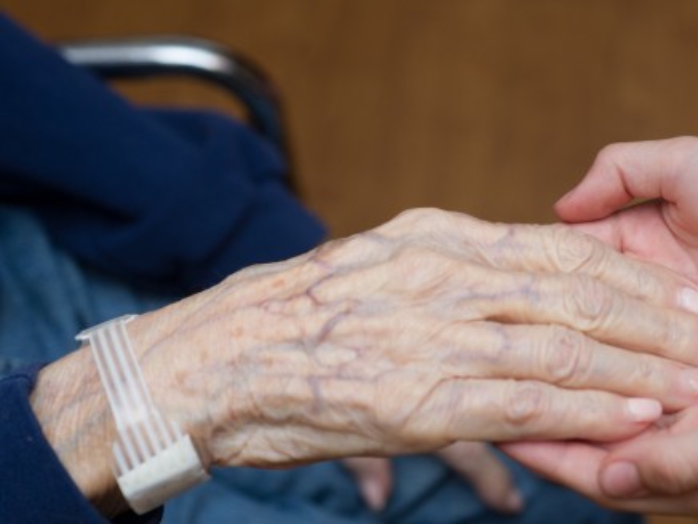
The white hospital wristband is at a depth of 531 mm.
